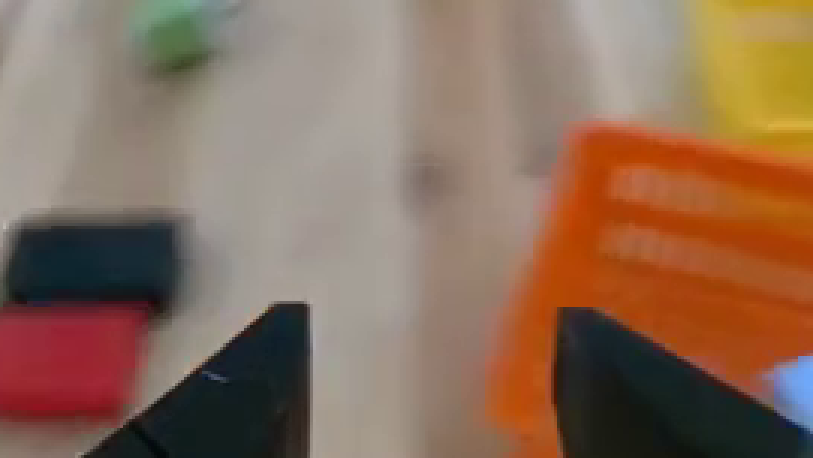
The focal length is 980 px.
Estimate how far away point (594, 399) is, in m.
0.091
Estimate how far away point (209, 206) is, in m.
0.371
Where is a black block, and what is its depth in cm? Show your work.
Location: (82, 260)
Edge pixels: (7, 263), (179, 263)
Size in pixels = 179 - 7 = 172 px
Real size ~ 6.0 cm
Depth = focal length * real size / size in pixels = 980 * 6.0 / 172 = 34.2 cm
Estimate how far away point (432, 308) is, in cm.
33.1
